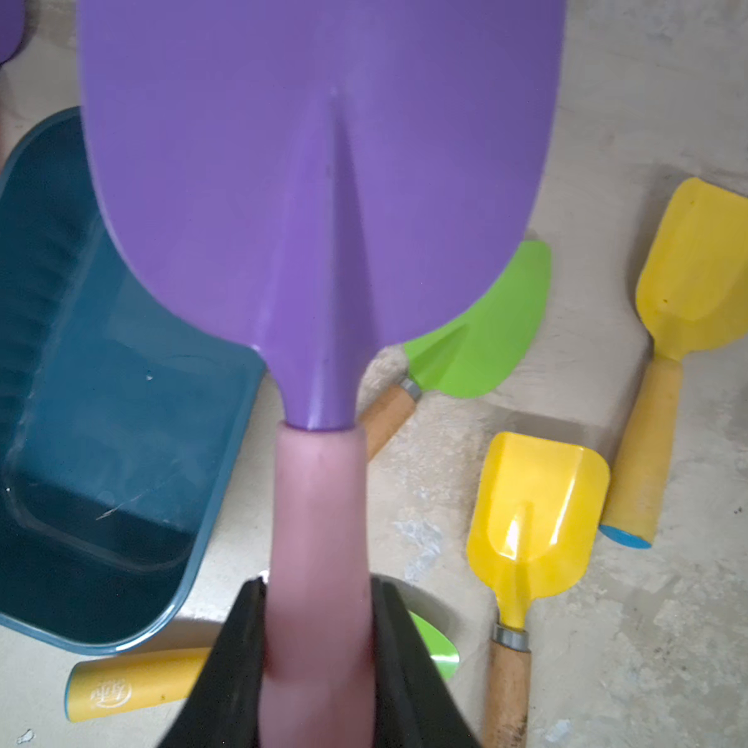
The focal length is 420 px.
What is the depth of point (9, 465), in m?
0.271
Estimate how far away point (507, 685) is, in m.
0.232
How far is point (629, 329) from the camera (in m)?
0.272
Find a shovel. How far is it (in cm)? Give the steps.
Location: (726, 245)
Endpoints: (613, 468), (747, 198)
Span in the image = sqrt((747 - 613)^2 + (468 - 198)^2) = 301 px
True span: about 17.6 cm
Distance = focal length * true span / span in the image = 420 * 17.6 / 301 = 24.6 cm
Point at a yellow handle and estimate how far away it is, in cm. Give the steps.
Location: (647, 445)
Endpoints: (624, 544), (665, 358)
Span in the image = sqrt((665 - 624)^2 + (544 - 358)^2) = 190 px
True span: about 10.7 cm
Distance = focal length * true span / span in the image = 420 * 10.7 / 190 = 23.7 cm
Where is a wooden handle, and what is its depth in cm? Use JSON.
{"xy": [506, 705], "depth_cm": 23.0}
